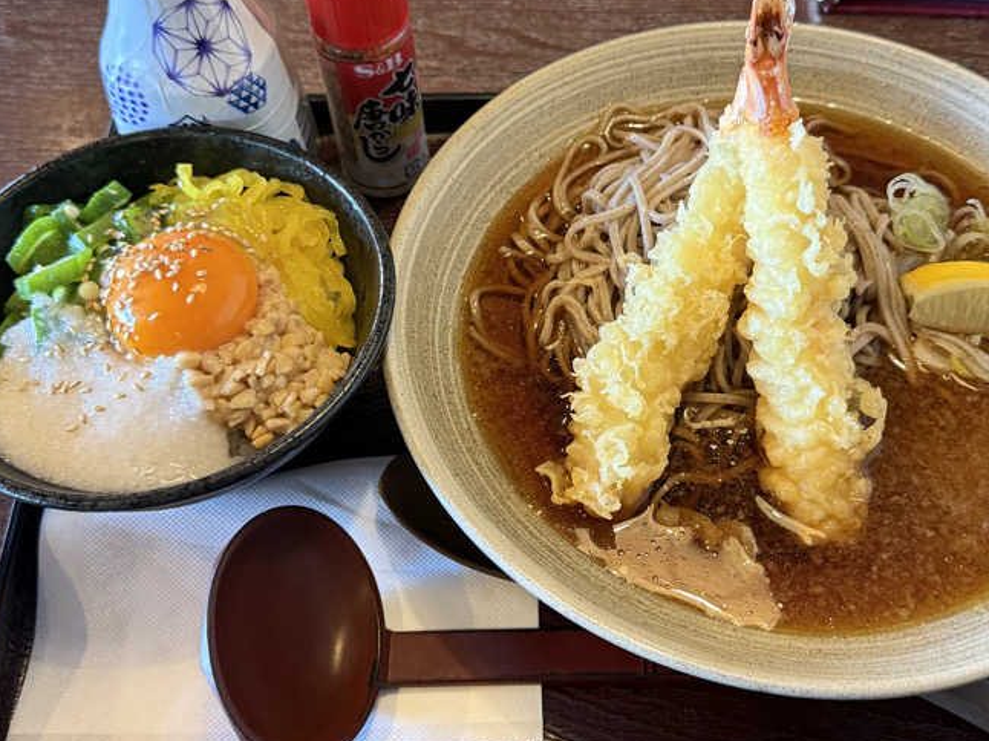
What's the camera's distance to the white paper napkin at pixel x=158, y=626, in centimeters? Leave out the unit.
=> 45.6
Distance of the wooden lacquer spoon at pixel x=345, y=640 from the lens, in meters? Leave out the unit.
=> 0.450
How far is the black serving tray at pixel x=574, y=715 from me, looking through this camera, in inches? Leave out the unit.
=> 17.7
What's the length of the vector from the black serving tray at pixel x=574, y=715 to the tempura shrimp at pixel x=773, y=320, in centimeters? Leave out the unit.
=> 14.2
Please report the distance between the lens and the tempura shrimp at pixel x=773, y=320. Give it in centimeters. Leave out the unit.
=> 48.8
